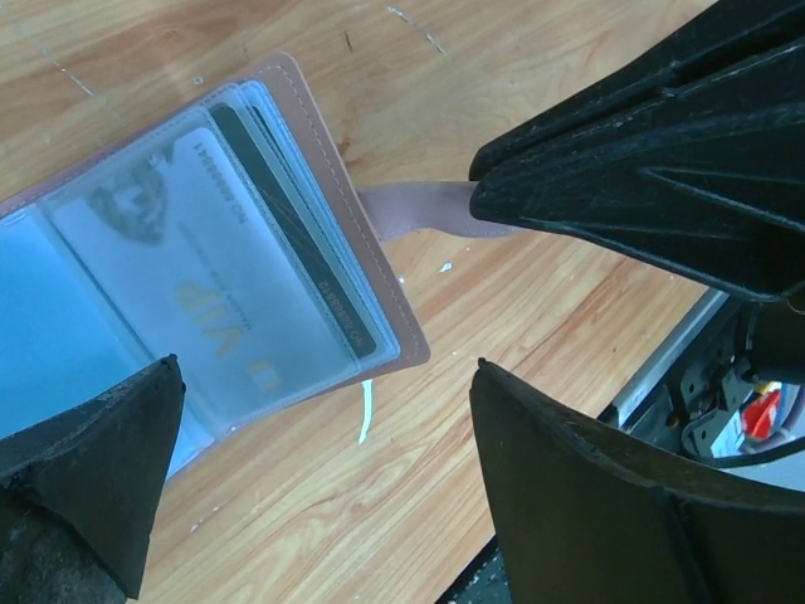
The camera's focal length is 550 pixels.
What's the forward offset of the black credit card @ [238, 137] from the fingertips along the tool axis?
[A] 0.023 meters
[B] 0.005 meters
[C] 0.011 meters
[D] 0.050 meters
[D]
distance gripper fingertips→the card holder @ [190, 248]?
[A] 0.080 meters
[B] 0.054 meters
[B]
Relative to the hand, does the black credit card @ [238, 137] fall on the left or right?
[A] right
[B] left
[B]
